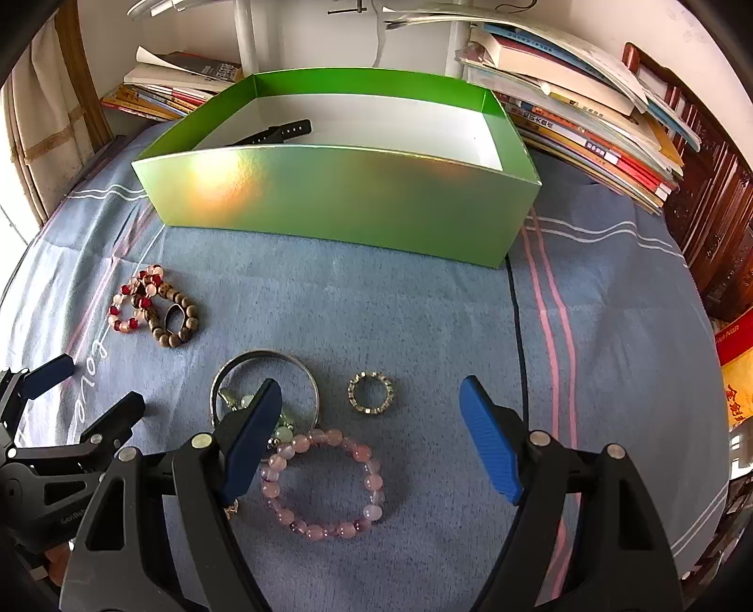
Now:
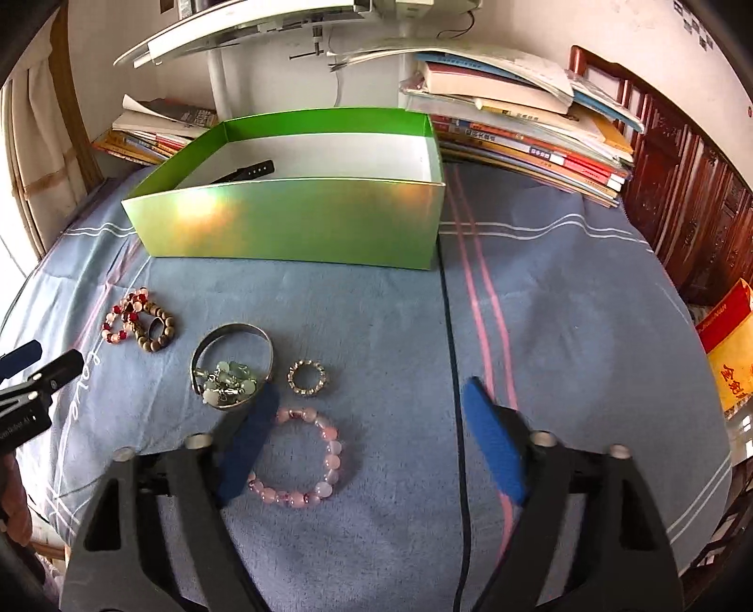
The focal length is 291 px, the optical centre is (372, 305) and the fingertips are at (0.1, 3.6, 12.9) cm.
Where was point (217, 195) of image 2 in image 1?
[246, 159]
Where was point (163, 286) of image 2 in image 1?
[181, 264]
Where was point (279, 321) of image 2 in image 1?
[331, 319]
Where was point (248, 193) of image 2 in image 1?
[284, 159]
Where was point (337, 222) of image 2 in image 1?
[394, 203]
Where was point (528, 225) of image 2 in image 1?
[587, 226]
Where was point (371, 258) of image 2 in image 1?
[435, 249]
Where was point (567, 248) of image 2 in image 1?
[624, 259]
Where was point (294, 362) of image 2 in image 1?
[355, 373]
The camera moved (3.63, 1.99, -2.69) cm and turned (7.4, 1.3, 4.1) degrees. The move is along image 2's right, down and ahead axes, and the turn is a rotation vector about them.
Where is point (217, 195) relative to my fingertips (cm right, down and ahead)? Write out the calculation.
Match in image 1: (246, 159)
Lens distortion: too large to triangulate
Estimated depth ~ 17.1 cm
Right of the camera ~ -10.8 cm
Down from the camera ~ -7.7 cm
Offset = (right, down, depth) - fingertips = (-10.8, -7.7, 17.1) - (0.1, 3.6, 12.9) = (-10.9, -11.3, 4.2) cm
Between the fingers? no
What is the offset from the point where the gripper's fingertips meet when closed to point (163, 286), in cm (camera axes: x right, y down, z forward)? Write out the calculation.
Match in image 1: (181, 264)
Lens distortion: noticeable, but triangulation still works here
With the camera's turn undone = (181, 264) rotated by (-7.4, -1.3, -4.1) degrees = (172, 316)
Disparity in y = 316 - 286 = 30 px
Pixels from centre = 316 - 305 = 11 px
Depth = (focal length * move down - pixels from centre * move ahead) / disparity = (291 * 1.99 - 11 * (-2.69)) / 30 = (579.09 - (-29.59)) / 30 = 608.68 / 30 = 20.3 cm
Right of the camera ~ -18.1 cm
Down from the camera ~ -1.6 cm
Offset = (right, down, depth) - fingertips = (-18.1, -1.6, 20.3) - (0.1, 3.6, 12.9) = (-18.2, -5.2, 7.4) cm
Between the fingers? no
